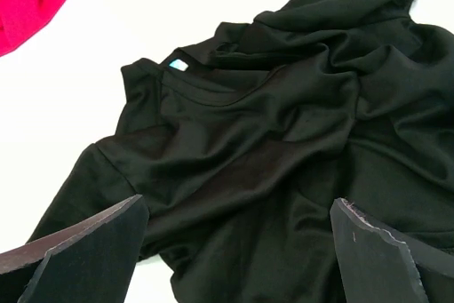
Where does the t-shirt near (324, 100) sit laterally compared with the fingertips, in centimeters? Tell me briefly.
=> Probably 6.5 cm right.
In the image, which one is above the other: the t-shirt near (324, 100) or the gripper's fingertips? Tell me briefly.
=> In the image, the t-shirt near (324, 100) is above the gripper's fingertips.
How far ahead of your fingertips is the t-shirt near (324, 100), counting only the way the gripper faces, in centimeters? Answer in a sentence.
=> It's 14.4 cm.
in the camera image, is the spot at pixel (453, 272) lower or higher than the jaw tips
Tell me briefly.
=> In the camera image, the spot at pixel (453, 272) appears lower than the jaw tips.
